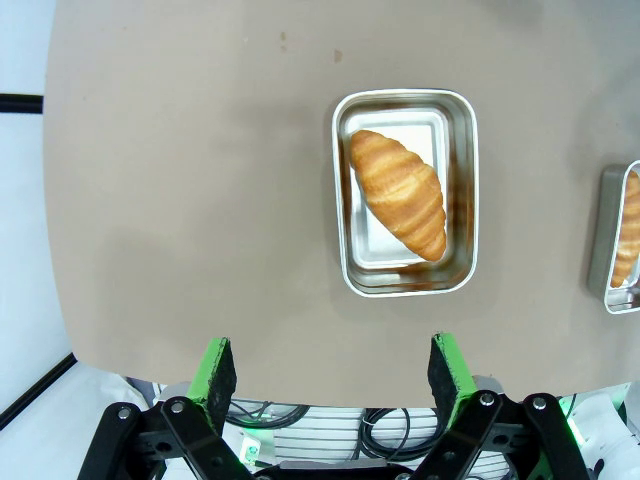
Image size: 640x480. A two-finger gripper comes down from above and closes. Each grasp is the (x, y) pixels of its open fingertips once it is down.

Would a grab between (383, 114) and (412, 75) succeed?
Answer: No

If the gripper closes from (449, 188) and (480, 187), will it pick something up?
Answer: Yes

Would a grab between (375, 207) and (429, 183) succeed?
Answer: No

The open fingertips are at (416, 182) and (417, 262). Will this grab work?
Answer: No

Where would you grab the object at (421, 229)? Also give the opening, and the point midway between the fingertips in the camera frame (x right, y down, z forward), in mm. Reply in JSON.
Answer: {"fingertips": [[358, 211], [445, 179]], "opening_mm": 90, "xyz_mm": [79, -48, 339]}

